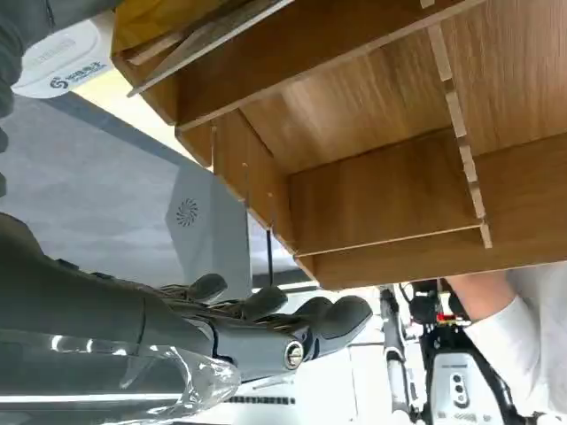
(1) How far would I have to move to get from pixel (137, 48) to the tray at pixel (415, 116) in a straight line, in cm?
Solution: I get 13.8 centimetres.
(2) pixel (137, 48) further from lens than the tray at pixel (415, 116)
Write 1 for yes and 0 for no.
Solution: 0
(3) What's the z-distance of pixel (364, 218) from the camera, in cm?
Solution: Maybe 20.9 centimetres.
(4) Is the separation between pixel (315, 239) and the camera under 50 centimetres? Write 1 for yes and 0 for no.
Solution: 1
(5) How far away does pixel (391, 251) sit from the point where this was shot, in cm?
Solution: The camera is 22.7 centimetres from pixel (391, 251).
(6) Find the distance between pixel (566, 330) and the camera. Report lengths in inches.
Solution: 28.0 inches, roughly.
